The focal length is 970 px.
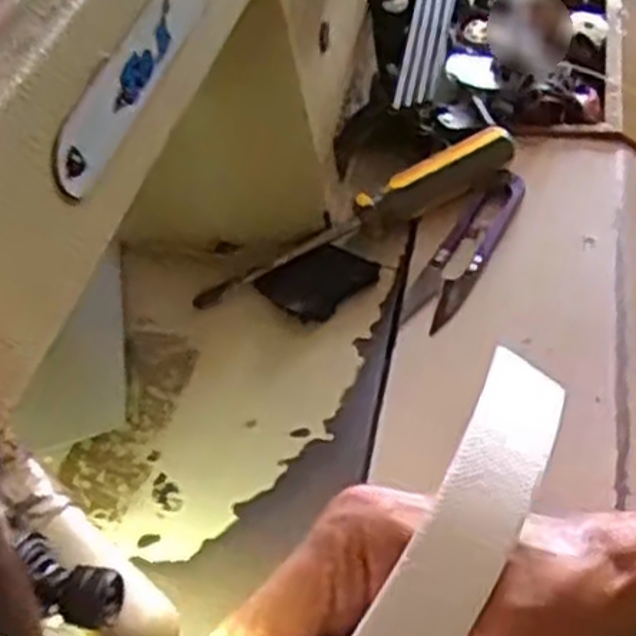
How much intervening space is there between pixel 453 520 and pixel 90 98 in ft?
0.467

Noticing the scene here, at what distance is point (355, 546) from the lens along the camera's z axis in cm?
26.8

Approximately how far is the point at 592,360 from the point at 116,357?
0.672ft

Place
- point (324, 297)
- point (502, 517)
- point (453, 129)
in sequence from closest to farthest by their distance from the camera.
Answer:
point (502, 517)
point (324, 297)
point (453, 129)

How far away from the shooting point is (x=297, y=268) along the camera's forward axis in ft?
1.452

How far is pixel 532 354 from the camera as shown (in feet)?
1.319

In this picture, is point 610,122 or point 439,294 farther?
point 610,122

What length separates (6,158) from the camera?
8.10 inches

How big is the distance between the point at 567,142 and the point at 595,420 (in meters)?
0.175

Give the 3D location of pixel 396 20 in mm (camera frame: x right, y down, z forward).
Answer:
(44, -169, 536)

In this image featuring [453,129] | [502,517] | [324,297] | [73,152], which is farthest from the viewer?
[453,129]

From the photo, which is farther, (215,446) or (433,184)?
(433,184)

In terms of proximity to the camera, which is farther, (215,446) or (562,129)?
(562,129)

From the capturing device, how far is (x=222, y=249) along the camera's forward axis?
0.468 m

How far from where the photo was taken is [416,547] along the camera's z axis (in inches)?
9.98

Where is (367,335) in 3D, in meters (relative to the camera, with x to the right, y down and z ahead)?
(0.022, 0.008, 0.427)

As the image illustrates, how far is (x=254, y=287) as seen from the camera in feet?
1.466

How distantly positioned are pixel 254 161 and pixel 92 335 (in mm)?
108

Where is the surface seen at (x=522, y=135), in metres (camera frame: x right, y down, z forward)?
(0.108, -0.096, 0.499)

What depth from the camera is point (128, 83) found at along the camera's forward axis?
251 millimetres

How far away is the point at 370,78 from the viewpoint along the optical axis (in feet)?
1.698

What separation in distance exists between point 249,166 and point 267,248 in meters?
0.049

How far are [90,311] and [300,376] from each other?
0.360ft
